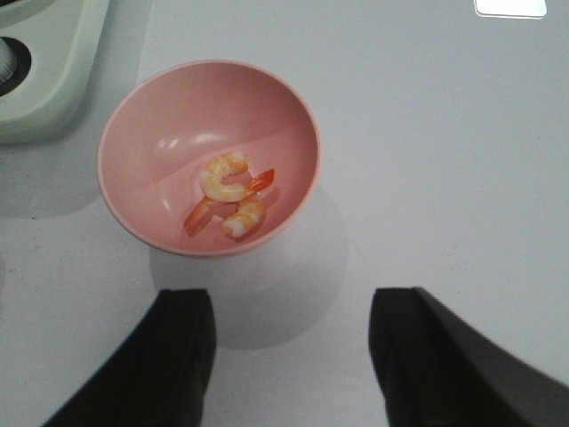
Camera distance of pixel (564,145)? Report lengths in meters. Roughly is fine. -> 0.34
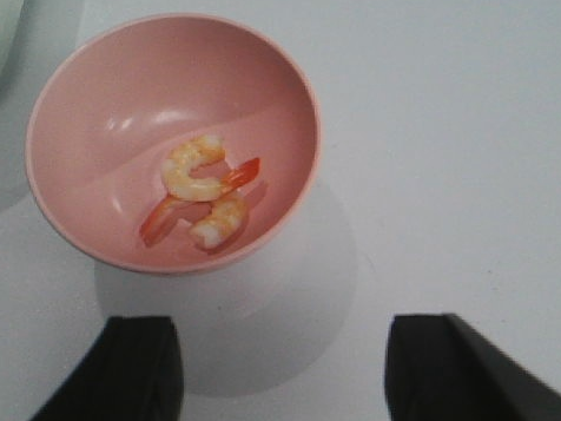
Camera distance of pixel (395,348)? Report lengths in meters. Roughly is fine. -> 0.11
